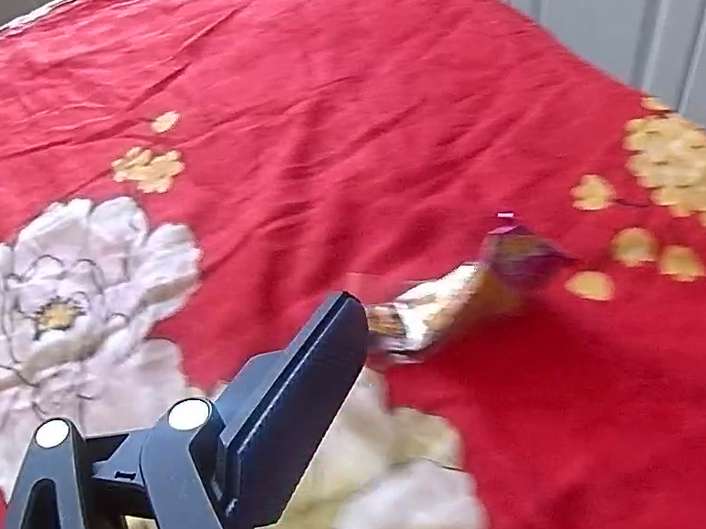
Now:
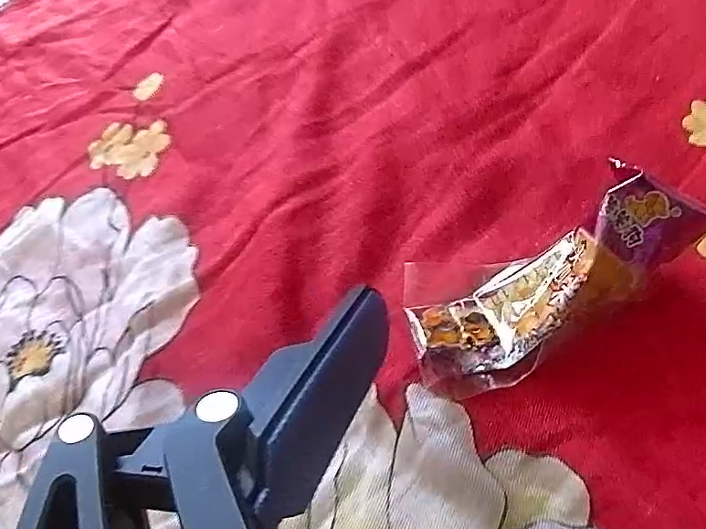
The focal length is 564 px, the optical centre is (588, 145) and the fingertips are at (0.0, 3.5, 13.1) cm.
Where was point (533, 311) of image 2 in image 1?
[437, 314]
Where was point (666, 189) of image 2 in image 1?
[549, 239]
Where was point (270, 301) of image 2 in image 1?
[253, 291]
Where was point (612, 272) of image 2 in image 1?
[496, 292]
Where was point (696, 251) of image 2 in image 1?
[565, 286]
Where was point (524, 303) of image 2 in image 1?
[431, 308]
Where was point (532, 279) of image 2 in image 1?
[438, 291]
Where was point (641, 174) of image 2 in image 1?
[521, 224]
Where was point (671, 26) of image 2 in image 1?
[581, 113]
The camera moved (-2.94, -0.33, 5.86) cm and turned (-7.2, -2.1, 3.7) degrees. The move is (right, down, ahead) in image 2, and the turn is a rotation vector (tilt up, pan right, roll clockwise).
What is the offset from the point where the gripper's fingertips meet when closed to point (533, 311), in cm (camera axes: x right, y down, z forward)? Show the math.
In image 1: (437, 314)
Lens distortion: too large to triangulate
Depth by eye ≈ 13.5 cm
Right of the camera ≈ -1.4 cm
Down from the camera ≈ 4.1 cm
Offset = (right, down, depth) - fingertips = (-1.4, 4.1, 13.5) - (0.0, 3.5, 13.1) = (-1.4, 0.6, 0.4) cm
Between the fingers? yes
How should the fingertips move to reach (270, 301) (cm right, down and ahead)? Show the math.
In image 1: (253, 291)
Lens distortion: too large to triangulate
Depth by eye ≈ 13.6 cm
Right of the camera ≈ -8.9 cm
Down from the camera ≈ 4.4 cm
Offset = (right, down, depth) - fingertips = (-8.9, 4.4, 13.6) - (0.0, 3.5, 13.1) = (-8.9, 0.9, 0.5) cm
Between the fingers? no
